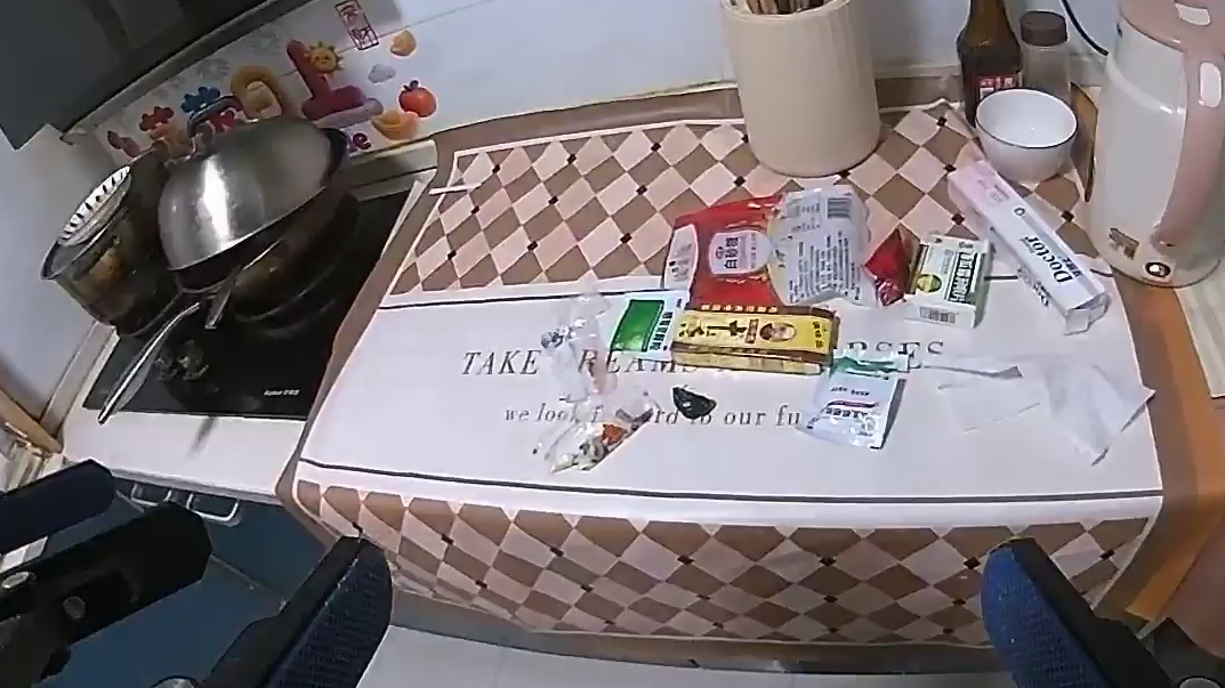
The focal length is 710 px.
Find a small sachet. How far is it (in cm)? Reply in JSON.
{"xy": [849, 414], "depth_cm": 57.8}
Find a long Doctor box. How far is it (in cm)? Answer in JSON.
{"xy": [1030, 247], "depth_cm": 60.4}
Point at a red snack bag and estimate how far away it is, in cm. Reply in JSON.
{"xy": [733, 252], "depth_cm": 72.8}
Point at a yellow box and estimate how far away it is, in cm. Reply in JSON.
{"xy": [752, 338], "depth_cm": 65.4}
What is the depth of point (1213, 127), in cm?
40.6
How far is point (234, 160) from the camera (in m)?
0.739
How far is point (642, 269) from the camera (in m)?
0.751
